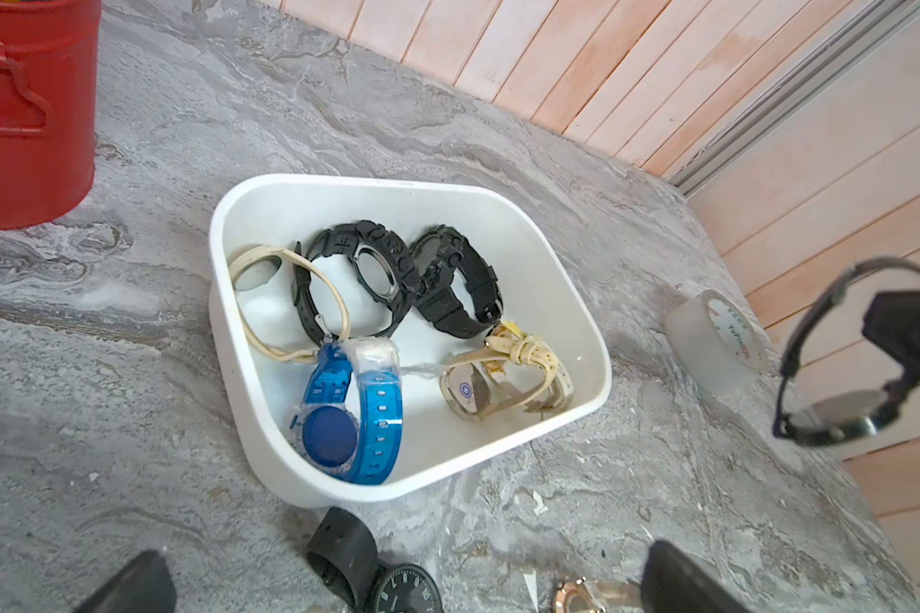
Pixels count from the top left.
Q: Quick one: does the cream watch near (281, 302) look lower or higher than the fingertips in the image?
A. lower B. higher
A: B.
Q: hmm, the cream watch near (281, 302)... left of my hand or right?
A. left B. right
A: A.
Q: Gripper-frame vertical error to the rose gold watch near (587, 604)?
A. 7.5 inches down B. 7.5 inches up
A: A.
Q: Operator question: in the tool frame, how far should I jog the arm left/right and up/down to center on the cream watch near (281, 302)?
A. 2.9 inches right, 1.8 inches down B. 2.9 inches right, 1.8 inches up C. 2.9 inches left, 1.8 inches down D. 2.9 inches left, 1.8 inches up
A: C.
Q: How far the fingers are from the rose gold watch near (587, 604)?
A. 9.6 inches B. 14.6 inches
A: A.
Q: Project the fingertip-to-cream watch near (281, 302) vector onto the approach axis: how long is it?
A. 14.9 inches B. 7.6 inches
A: B.
